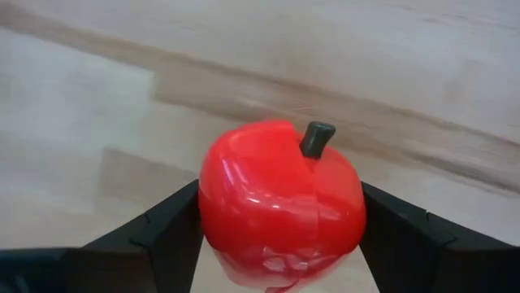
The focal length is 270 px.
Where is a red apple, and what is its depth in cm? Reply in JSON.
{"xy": [279, 203], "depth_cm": 7.4}
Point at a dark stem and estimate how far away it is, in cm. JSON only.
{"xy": [315, 139], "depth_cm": 8.3}
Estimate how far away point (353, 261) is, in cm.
13.7
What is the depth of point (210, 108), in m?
0.128
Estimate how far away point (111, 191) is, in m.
0.142
